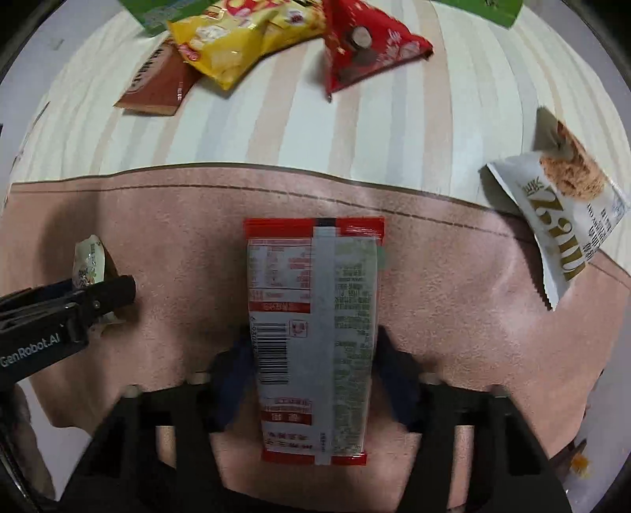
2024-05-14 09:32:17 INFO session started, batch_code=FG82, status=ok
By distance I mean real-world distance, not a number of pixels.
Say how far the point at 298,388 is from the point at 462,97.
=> 182mm
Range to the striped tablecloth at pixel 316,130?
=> 111mm.
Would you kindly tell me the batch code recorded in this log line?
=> The batch code recorded in the log line is FG82.
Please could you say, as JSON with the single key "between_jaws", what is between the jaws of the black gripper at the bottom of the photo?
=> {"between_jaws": "a long packet with red ends"}
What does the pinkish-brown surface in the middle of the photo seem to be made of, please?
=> It seems to be made of leather or a leather-like material.
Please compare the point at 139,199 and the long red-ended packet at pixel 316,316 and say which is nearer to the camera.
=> Pretty sure it's the long red-ended packet at pixel 316,316.
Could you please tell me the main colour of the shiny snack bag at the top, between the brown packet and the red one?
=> Yellow
